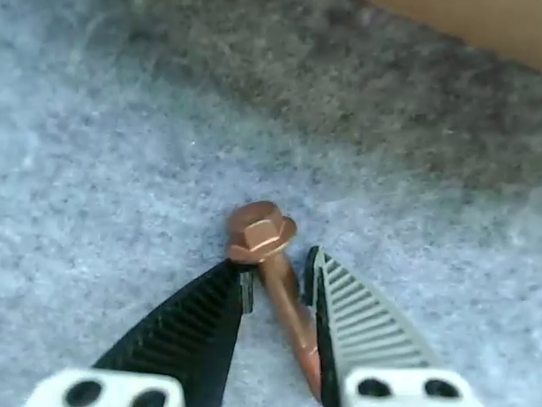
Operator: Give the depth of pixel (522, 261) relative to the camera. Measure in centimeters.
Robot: around 12.3 cm
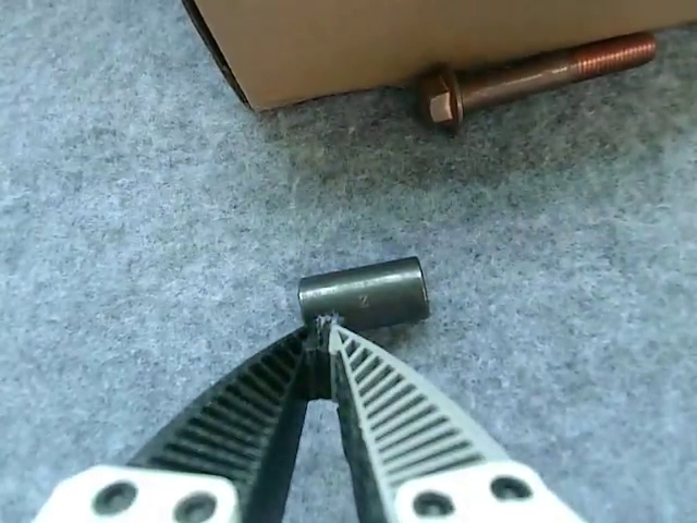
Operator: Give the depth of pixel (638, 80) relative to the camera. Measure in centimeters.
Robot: around 15.3 cm
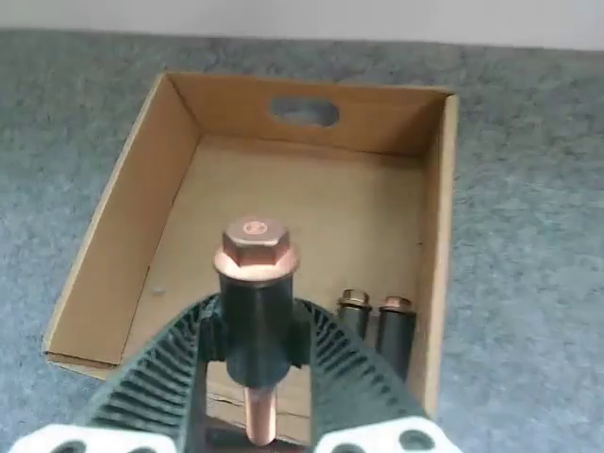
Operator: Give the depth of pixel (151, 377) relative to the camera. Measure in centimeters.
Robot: around 9.0 cm
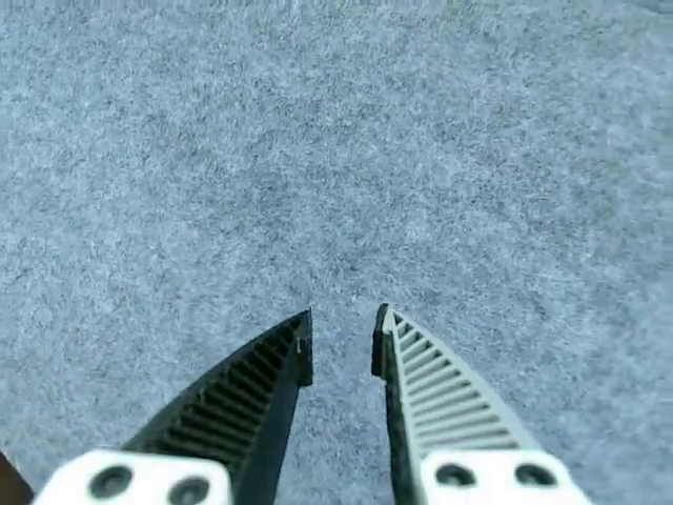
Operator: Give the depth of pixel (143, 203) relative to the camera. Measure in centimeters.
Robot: around 22.2 cm
